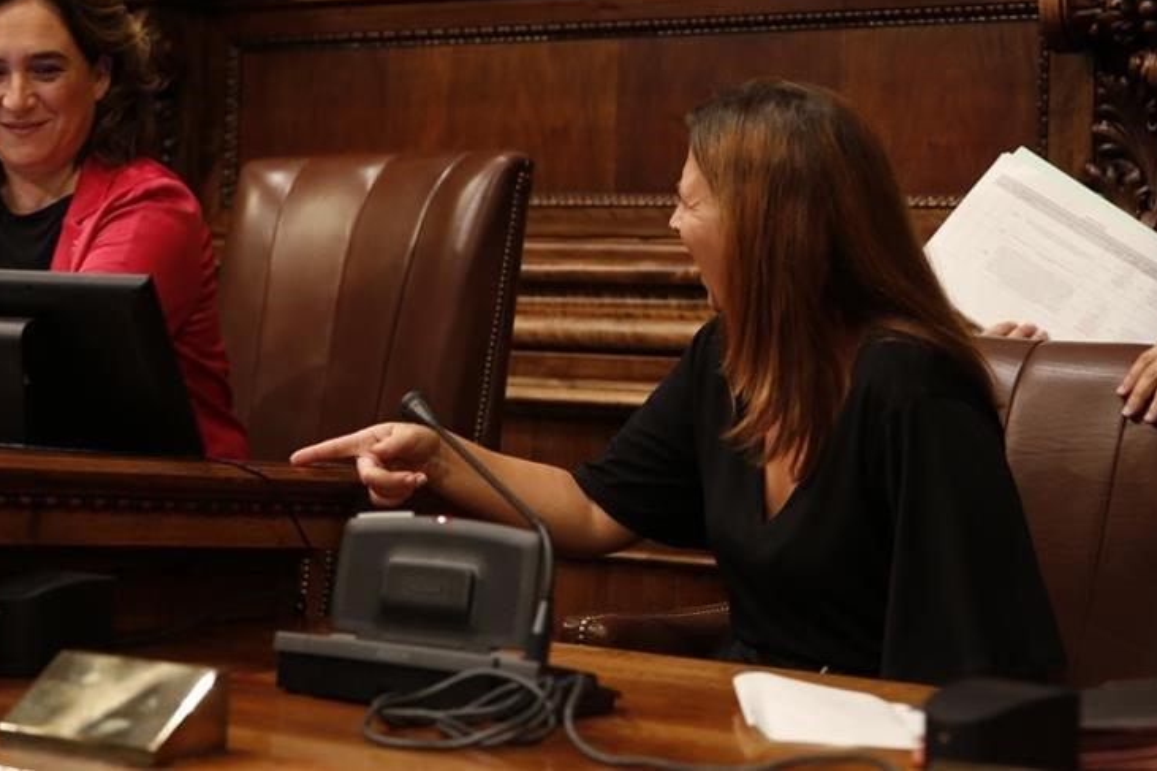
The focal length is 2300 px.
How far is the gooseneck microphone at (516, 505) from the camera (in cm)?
160.2
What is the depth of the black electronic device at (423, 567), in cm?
164.5
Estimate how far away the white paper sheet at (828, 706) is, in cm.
157.8
